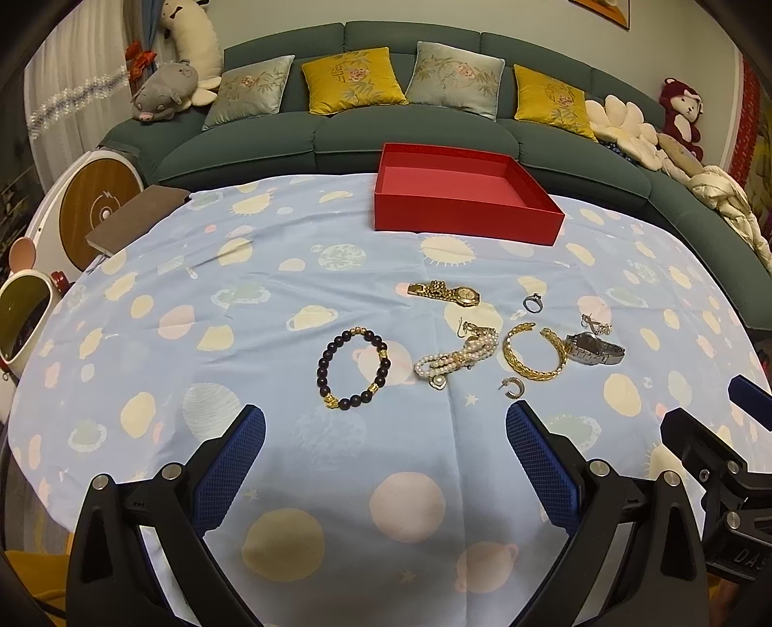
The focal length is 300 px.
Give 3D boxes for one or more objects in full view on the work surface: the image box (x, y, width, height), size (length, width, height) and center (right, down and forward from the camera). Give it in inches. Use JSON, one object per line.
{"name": "pearl bracelet", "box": [414, 322, 84, 68], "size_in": [3.1, 1.4, 0.6], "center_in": [2.3, 1.1, 8.9]}

